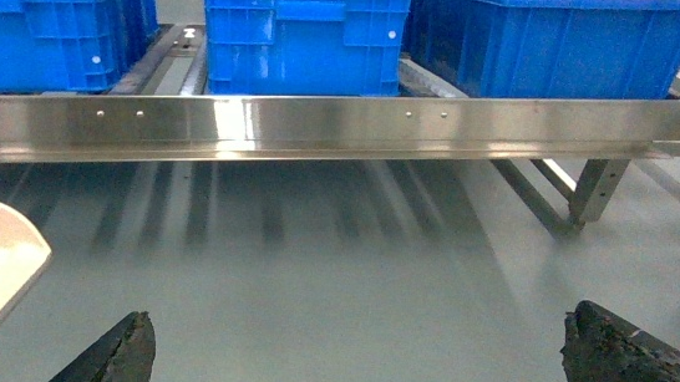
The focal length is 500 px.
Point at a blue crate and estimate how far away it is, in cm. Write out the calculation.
Pixel: (285, 32)
Opposite edges: (208, 32), (399, 34)
Span in pixels = √((399 − 208)² + (34 − 32)²) = 191 px
True span ≈ 30.9 cm
Depth = focal length × true span ÷ span in pixels = 500 × 30.9 ÷ 191 = 80.9 cm
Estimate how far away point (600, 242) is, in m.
1.09
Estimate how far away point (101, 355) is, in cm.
8.3
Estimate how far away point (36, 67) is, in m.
0.83
